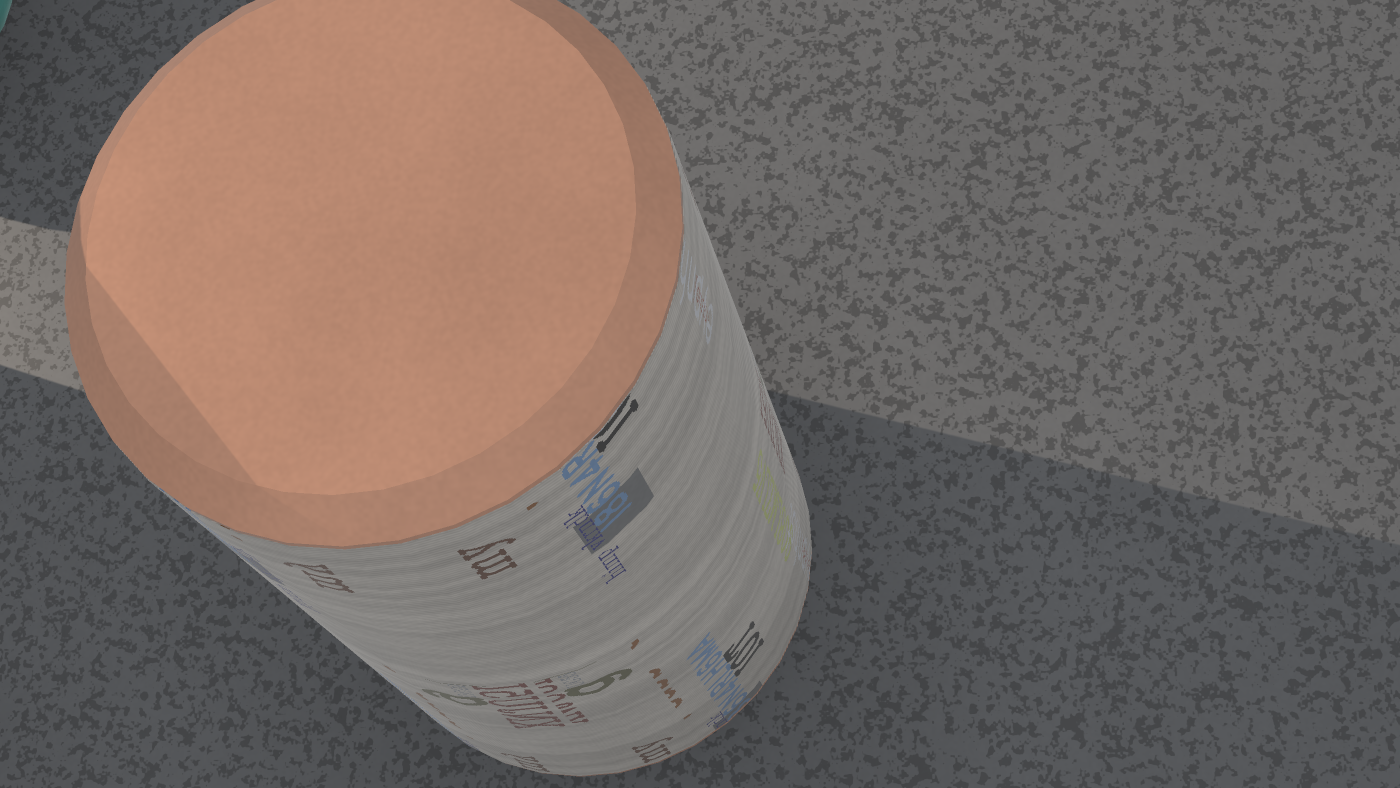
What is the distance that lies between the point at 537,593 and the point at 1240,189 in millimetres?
151

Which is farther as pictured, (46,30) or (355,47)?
(46,30)

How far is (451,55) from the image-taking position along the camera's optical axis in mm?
243

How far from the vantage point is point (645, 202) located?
0.768 feet

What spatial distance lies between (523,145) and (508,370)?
0.081 ft

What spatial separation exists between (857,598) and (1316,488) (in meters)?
0.068

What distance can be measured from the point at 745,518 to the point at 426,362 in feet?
0.226

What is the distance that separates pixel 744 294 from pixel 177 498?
143mm

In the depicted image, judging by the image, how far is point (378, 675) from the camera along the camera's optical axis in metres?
0.350

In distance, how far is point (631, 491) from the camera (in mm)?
247

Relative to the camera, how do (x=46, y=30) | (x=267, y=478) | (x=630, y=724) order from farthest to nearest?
1. (x=46, y=30)
2. (x=630, y=724)
3. (x=267, y=478)

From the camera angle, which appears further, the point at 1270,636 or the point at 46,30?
the point at 46,30

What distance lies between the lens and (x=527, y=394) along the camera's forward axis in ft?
0.748

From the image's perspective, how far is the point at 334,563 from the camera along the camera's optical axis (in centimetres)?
23.6

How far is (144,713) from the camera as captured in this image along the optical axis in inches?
13.91

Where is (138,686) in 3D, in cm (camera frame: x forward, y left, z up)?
(35.5, 8.5, -4.4)

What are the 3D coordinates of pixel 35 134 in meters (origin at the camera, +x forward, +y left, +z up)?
(0.393, 0.112, 0.044)

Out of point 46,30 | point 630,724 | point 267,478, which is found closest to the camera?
point 267,478

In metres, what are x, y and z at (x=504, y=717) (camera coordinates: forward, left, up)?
(0.300, 0.025, -0.042)

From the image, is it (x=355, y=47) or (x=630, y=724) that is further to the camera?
(x=630, y=724)

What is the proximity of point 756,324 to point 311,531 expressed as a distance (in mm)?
140

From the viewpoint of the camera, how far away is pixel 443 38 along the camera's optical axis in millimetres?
244

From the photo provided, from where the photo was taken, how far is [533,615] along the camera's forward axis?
260 millimetres
